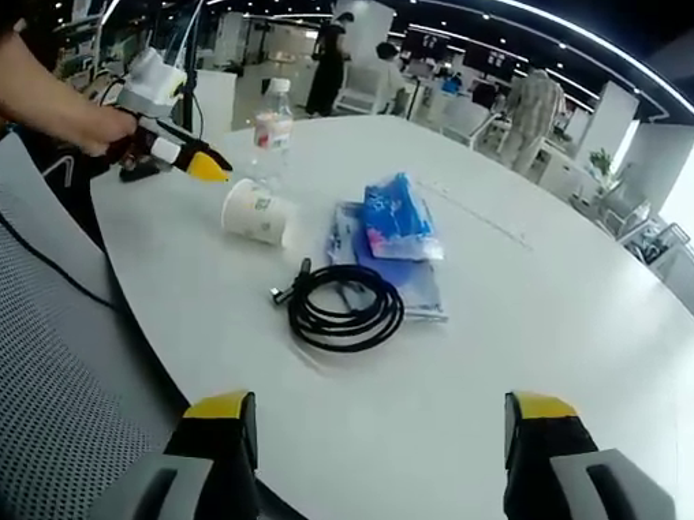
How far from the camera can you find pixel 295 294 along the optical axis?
279 mm

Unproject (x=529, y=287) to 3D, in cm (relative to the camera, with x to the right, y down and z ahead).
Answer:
(28.6, 4.1, 38.8)

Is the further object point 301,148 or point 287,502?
point 301,148

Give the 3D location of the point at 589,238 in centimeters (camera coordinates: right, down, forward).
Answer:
(74.0, -7.8, 65.3)

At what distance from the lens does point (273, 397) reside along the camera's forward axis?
0.688 ft

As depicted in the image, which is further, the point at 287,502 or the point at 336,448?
the point at 336,448

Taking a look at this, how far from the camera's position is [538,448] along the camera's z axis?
0.194ft

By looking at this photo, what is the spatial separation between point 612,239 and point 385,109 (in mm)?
2772

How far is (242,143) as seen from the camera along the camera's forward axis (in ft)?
1.964

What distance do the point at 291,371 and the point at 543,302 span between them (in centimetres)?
37.6

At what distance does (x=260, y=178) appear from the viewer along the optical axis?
18.46 inches

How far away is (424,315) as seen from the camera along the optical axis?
0.959 ft

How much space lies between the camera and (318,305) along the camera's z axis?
0.964 feet

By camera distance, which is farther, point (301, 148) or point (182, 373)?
point (301, 148)

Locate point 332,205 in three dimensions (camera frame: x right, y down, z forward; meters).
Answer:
(-0.024, -0.087, 0.454)

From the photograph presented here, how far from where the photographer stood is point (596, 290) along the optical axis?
43.2 centimetres

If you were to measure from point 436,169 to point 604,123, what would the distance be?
5.474m

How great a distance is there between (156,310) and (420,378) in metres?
0.270

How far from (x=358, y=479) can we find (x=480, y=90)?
2885 mm

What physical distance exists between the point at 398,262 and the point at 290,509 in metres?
0.290

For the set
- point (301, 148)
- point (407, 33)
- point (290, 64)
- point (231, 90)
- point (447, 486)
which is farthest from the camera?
point (290, 64)

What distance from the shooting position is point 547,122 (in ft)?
6.309

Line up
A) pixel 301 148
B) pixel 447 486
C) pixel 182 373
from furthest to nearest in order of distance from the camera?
pixel 301 148 → pixel 182 373 → pixel 447 486
